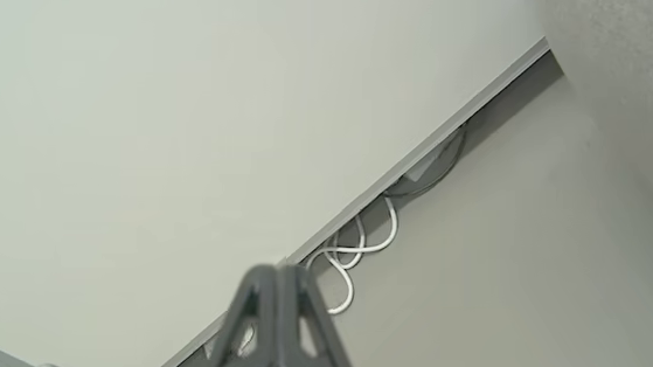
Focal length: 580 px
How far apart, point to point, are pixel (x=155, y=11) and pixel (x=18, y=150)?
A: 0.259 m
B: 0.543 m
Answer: A
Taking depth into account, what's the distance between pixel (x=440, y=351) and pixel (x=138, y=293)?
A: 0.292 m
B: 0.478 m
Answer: B
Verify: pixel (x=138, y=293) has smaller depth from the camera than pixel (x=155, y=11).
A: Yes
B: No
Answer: B
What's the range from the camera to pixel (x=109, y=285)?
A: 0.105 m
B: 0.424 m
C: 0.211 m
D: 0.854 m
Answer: D
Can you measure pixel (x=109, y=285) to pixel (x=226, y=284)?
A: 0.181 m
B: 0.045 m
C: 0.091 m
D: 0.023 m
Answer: A
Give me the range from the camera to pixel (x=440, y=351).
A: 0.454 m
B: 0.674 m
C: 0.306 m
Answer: B
